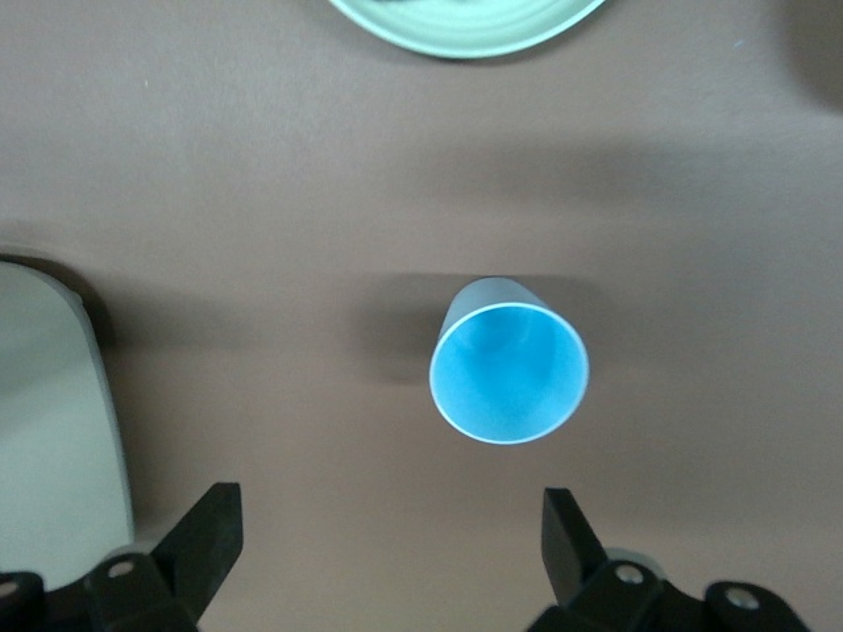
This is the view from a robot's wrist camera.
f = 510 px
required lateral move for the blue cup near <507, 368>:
right
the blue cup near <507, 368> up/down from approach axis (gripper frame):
up by 2 cm
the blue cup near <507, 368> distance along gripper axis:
15 cm
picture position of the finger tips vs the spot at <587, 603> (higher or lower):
higher
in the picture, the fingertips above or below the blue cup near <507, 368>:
below
